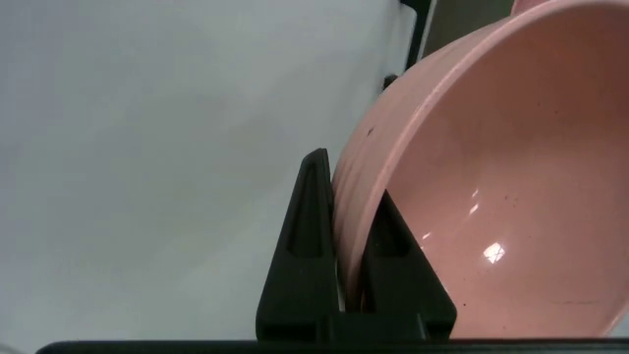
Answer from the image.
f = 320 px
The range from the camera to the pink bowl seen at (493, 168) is 15.3 centimetres.
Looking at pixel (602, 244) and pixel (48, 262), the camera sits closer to pixel (602, 244).
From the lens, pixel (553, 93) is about 12.6 centimetres away.
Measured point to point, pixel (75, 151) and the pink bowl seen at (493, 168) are 22.3 centimetres apart.
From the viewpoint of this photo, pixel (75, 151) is 17.9 centimetres away.
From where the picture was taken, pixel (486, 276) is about 15.4 centimetres away.
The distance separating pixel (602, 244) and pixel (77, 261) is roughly 30.9 centimetres.
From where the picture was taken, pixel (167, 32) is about 16.8 centimetres away.
